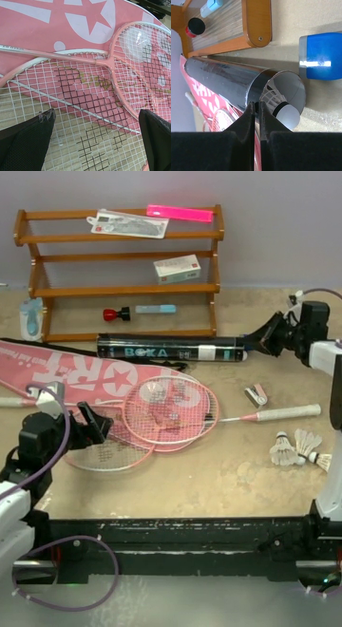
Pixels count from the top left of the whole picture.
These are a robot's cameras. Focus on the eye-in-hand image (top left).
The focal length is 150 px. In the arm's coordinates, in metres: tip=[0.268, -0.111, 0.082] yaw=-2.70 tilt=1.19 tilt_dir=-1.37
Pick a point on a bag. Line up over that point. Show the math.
Bag: pixel (26, 21)
Spot straight below the gripper: (78, 117)
Error right in the image ~ -0.077 m
Error up in the image ~ 0.111 m
Image right, in the arm's axes = (cos(yaw), sin(yaw)) = (cos(-2.70), sin(-2.70)) = (-0.904, -0.427)
Image up, in the arm's axes = (-sin(yaw), cos(yaw)) = (0.427, -0.904)
Move = error right * image right + error up * image up = -0.077 * (-0.904, -0.427) + 0.111 * (0.427, -0.904) = (0.117, -0.067) m
New position = tip + move = (0.268, -0.111) + (0.117, -0.067) = (0.385, -0.178) m
Length of the move = sqrt(0.117**2 + (-0.067)**2) = 0.135 m
Already lined up (within 0.02 m)? 0.135 >= 0.02, so no
